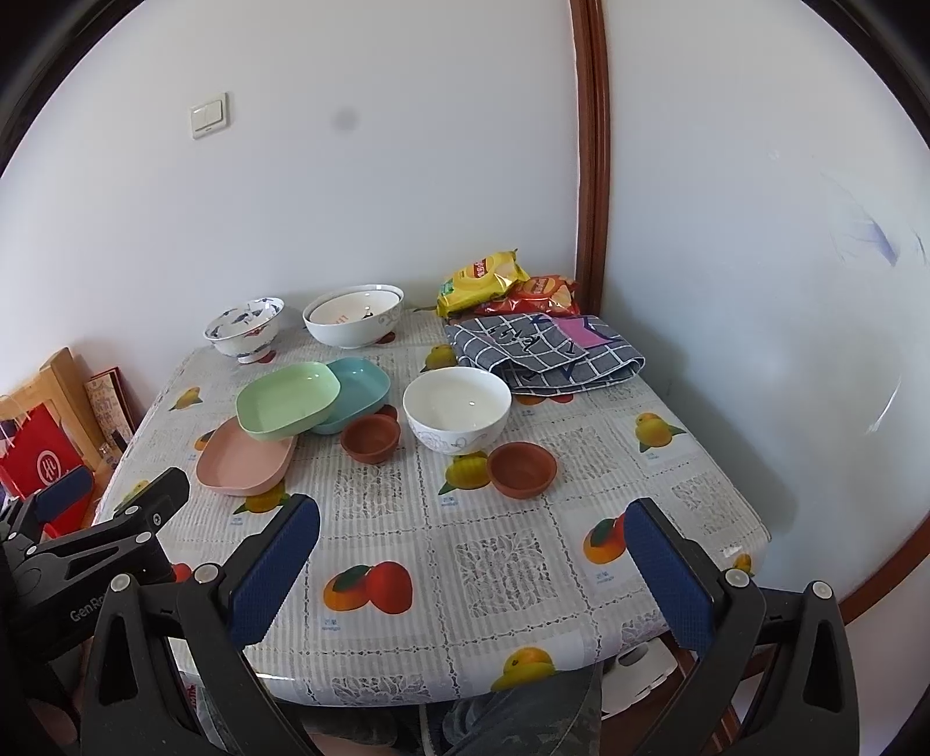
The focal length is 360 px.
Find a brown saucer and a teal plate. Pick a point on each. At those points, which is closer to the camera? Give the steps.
Brown saucer: at (521, 468), depth ~ 37.8 cm
Teal plate: at (366, 384), depth ~ 52.3 cm
Comparison: 37.8 < 52.3
Answer: brown saucer
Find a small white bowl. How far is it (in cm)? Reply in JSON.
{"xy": [340, 308], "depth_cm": 69.7}
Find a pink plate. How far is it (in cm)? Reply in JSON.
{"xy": [233, 466], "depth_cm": 39.2}
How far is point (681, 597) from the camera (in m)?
0.068
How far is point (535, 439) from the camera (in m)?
0.433
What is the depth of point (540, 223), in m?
0.744
